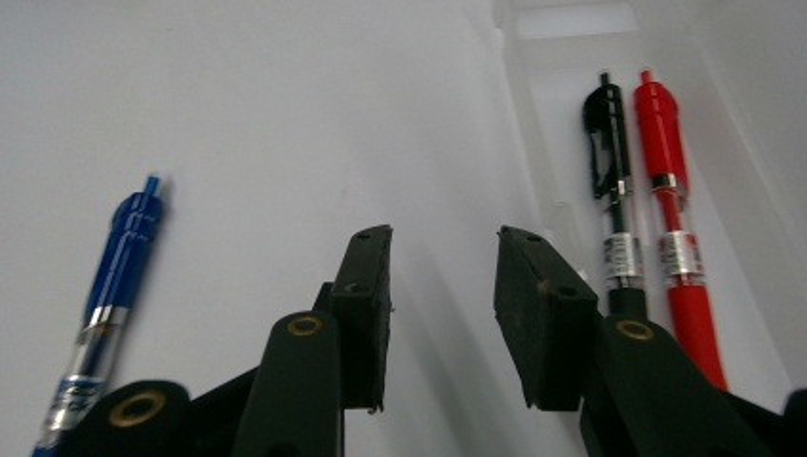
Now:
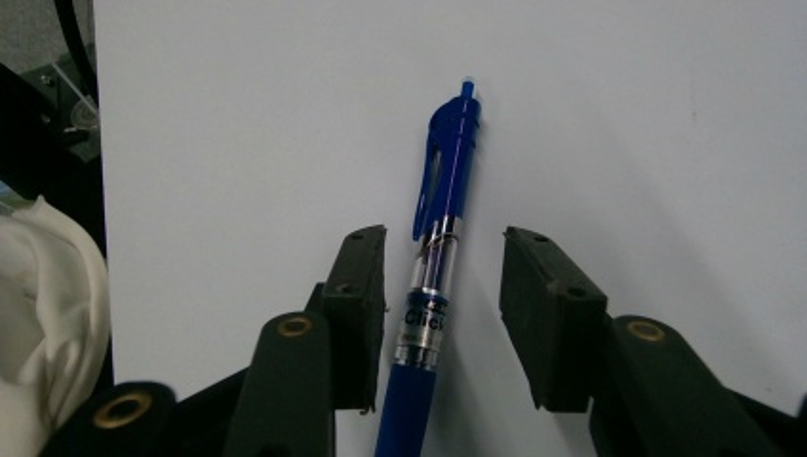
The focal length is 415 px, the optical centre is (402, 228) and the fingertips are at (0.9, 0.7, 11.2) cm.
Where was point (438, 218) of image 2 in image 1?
[99, 309]
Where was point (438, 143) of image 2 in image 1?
[113, 237]
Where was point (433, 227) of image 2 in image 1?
[93, 314]
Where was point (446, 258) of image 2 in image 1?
[105, 344]
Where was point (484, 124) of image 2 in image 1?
[171, 210]
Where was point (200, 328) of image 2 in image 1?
out of view
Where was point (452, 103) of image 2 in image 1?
[132, 198]
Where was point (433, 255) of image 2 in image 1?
[90, 341]
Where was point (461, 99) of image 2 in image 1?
[141, 195]
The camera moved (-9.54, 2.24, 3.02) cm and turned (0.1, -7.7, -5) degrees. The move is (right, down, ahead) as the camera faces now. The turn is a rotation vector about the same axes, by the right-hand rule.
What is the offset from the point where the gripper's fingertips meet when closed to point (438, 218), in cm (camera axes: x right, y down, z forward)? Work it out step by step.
Same point in image 1: (99, 309)
Lens distortion: small
Without the rotation = (99, 309) rotated by (-0.1, 7.7, 5) degrees = (172, 281)
Parallax in x = 172 − 438 = -266 px
Pixels from centre = 172 − 402 = -230 px
Depth = (focal length × move right − pixels from centre × move ahead) ÷ parallax = (415 × (-9.54) − (-230) × 3.02) ÷ (-266) = (-3959.1 − (-694.6)) ÷ (-266) = -3264.5 ÷ (-266) = 12.3 cm
Right of the camera = (x − centre x) × depth ÷ focal length = (438 − 402) × 12.3 ÷ 415 = 1.1 cm
Down from the camera = (y − centre y) × depth ÷ focal length = (218 − 228) × 12.3 ÷ 415 = -0.3 cm
Offset = (right, down, depth) − fingertips = (1.1, -0.3, 12.3) − (0.9, 0.7, 11.2) = (0.2, -1.0, 1.1) cm
Is that point where the fingertips would close? maybe
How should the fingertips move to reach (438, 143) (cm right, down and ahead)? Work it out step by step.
Same point in image 1: (113, 237)
Lens distortion: small
Without the rotation = (113, 237) rotated by (-0.1, 7.7, 5) degrees = (189, 216)
Parallax in x = 189 − 438 = -249 px
Pixels from centre = 189 − 402 = -213 px
Depth = (focal length × move right − pixels from centre × move ahead) ÷ parallax = (415 × (-9.54) − (-213) × 3.02) ÷ (-249) = (-3959.1 − (-643.26)) ÷ (-249) = -3315.84 ÷ (-249) = 13.3 cm
Right of the camera = (x − centre x) × depth ÷ focal length = (438 − 402) × 13.3 ÷ 415 = 1.2 cm
Down from the camera = (y − centre y) × depth ÷ focal length = (143 − 228) × 13.3 ÷ 415 = -2.7 cm
Offset = (right, down, depth) − fingertips = (1.2, -2.7, 13.3) − (0.9, 0.7, 11.2) = (0.3, -3.4, 2.1) cm
Is that point where the fingertips would close? no
